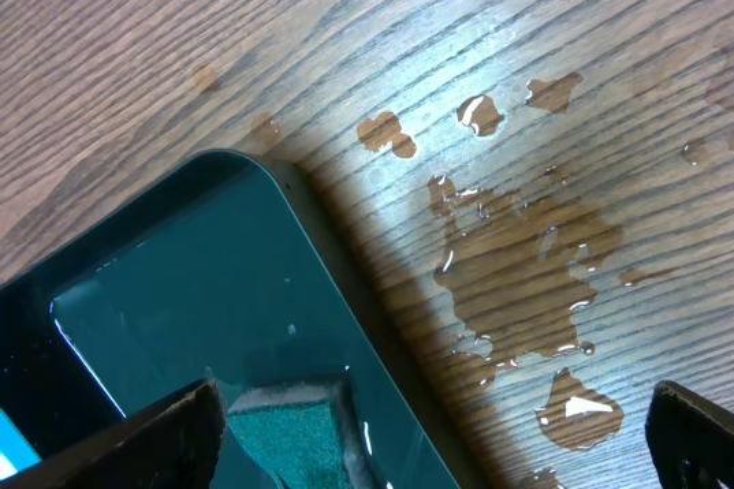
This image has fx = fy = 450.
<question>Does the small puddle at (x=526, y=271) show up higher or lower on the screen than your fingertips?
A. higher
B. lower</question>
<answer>A</answer>
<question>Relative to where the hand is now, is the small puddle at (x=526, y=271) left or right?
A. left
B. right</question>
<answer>B</answer>
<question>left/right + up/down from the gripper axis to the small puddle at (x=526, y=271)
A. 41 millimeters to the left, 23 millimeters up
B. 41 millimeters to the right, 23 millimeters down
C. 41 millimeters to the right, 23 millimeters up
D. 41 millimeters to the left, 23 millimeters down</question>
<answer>B</answer>
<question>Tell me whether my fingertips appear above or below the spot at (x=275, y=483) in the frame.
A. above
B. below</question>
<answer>A</answer>
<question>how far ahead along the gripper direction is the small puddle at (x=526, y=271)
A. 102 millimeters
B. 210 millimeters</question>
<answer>A</answer>
